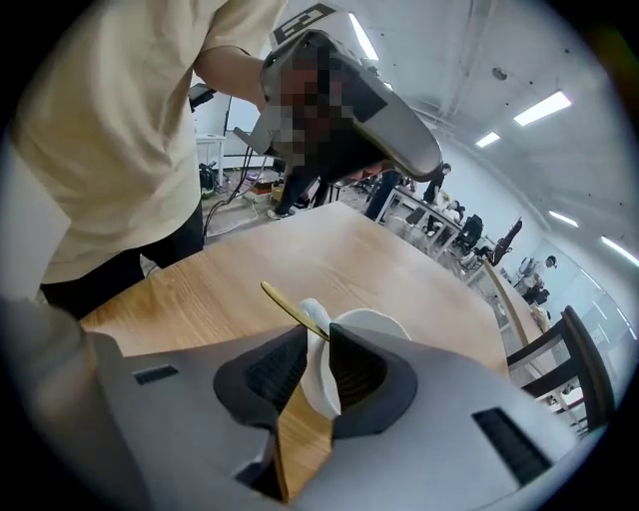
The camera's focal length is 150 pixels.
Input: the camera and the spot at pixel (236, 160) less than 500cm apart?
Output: Yes
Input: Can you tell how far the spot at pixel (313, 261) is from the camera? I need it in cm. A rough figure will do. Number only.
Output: 29
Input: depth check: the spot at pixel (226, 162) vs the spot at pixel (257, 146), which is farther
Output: spot at pixel (226, 162)
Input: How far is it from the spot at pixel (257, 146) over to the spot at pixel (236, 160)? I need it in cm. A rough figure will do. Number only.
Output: 324
